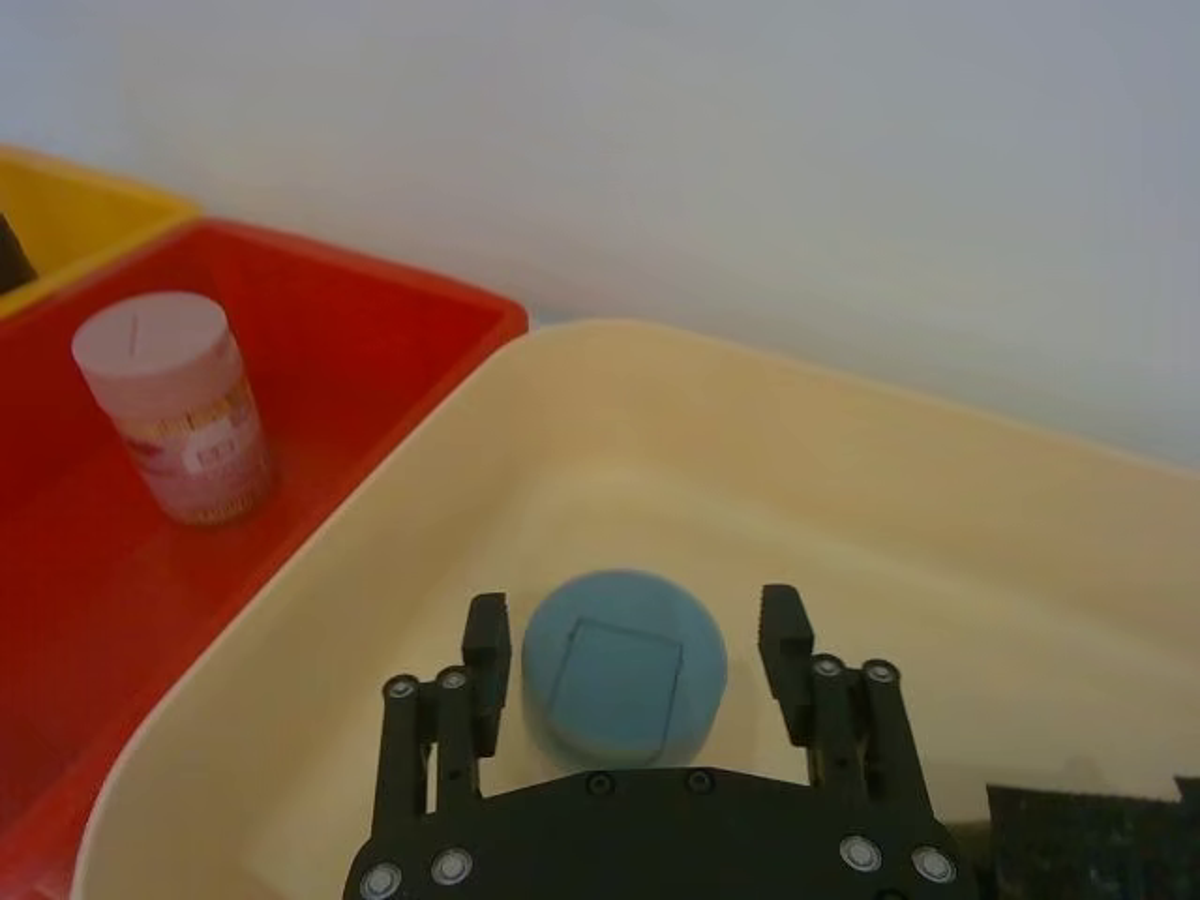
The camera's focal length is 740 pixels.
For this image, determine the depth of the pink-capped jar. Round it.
Depth: 0.25 m.

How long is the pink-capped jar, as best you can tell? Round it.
0.09 m end to end.

